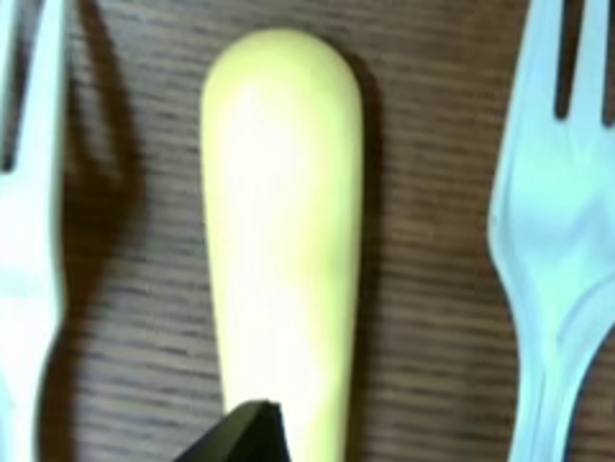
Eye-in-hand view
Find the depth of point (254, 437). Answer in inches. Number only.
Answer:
3.5
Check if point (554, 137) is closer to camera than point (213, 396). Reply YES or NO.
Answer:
YES.
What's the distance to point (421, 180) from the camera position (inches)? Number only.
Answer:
4.8
